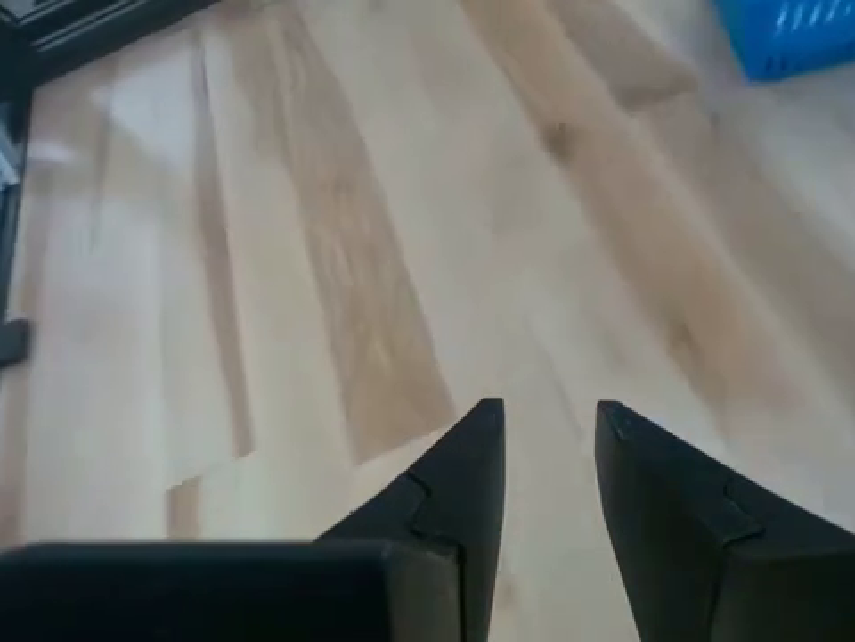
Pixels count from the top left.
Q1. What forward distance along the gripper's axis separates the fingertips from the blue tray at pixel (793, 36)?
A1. 18.8 centimeters

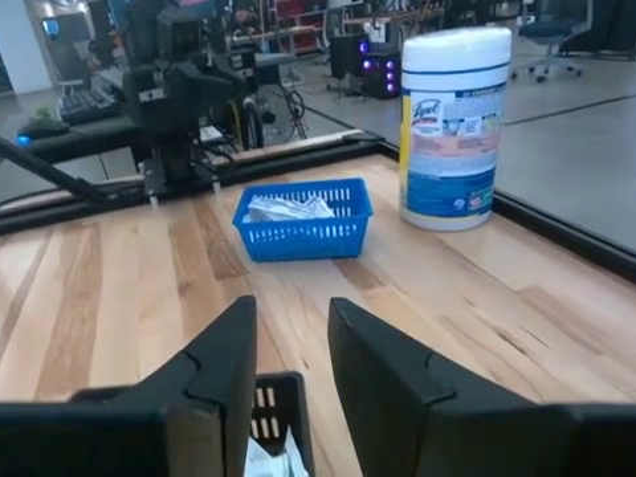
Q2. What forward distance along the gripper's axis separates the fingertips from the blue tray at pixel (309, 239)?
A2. 34.7 centimeters

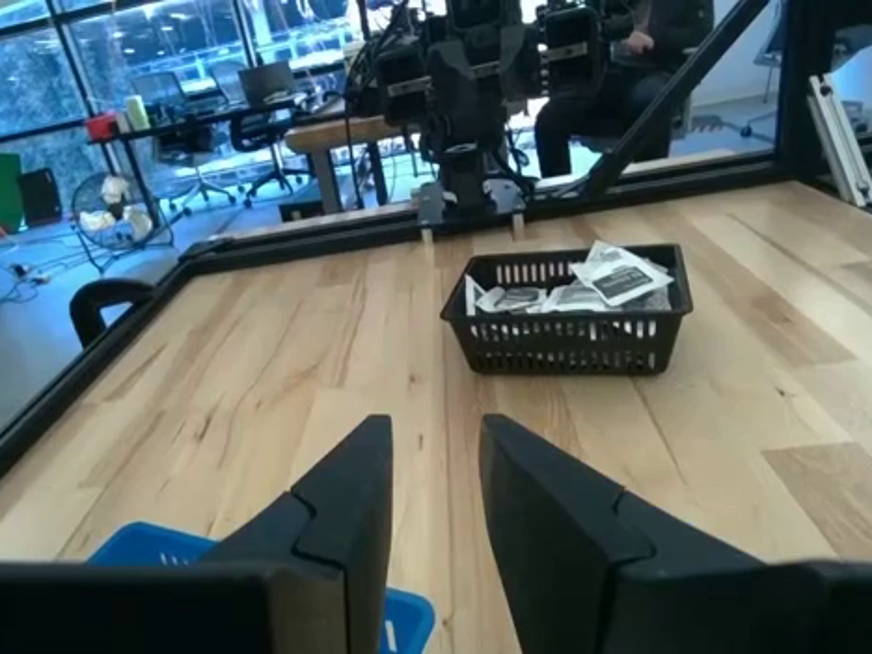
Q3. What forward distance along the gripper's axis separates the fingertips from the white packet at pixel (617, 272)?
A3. 33.2 centimeters

